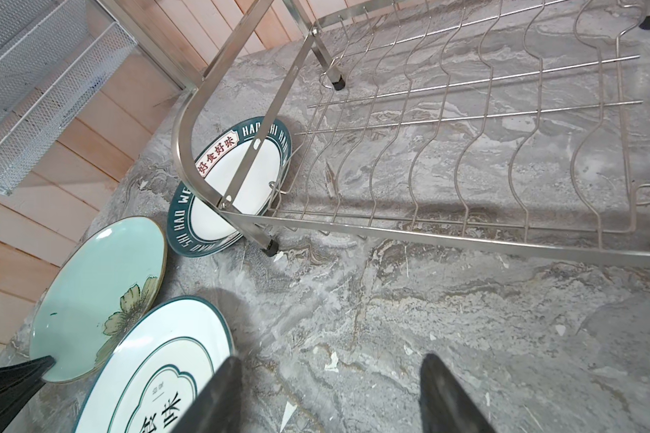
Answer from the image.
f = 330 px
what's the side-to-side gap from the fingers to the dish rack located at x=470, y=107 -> right by 133 mm
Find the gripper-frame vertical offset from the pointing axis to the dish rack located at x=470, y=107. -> up by 5 mm
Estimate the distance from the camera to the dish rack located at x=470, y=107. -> about 330 mm
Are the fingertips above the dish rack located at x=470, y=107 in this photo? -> no
